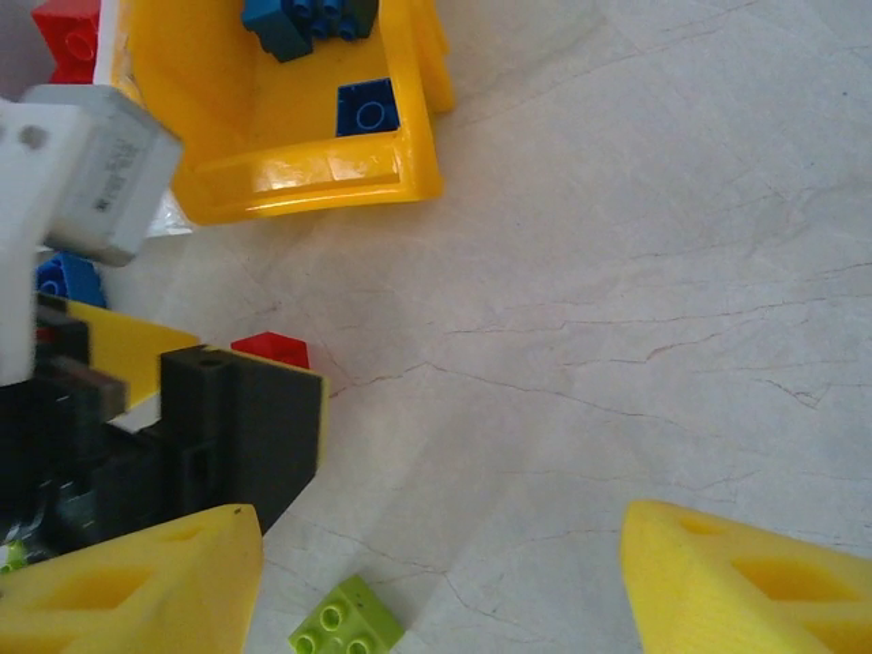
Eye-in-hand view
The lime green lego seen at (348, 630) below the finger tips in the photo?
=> Yes.
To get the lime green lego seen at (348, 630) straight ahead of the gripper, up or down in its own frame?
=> The gripper should go down.
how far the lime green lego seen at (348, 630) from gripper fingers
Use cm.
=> 14.4 centimeters in a straight line.
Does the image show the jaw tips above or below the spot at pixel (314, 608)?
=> The jaw tips appear above the spot at pixel (314, 608) in the image.
